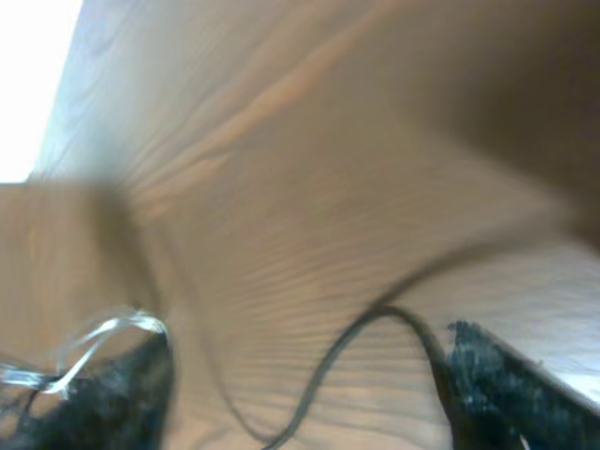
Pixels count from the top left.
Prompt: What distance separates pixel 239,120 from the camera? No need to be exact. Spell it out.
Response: twenty-five centimetres

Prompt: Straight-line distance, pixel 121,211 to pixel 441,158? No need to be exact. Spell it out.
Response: thirty-seven centimetres

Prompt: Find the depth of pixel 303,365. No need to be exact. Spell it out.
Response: twenty-two centimetres

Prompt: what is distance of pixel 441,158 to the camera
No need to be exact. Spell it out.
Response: fifteen centimetres

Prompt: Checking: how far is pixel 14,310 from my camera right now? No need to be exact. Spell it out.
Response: ninety-five centimetres

